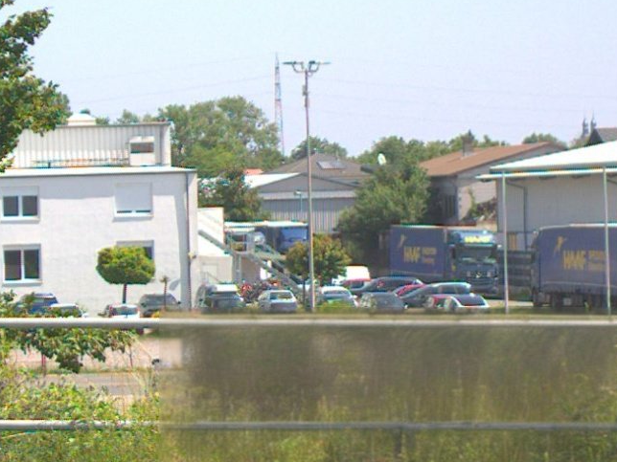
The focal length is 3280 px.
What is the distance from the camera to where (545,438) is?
19164 millimetres

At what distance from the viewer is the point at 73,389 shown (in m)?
20.1

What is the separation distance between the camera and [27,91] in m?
23.0

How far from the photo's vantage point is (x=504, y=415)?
19151 mm

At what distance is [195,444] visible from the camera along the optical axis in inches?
742

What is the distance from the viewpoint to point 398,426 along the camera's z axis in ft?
62.7

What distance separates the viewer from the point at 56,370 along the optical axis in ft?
72.1

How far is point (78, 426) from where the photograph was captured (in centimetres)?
1900
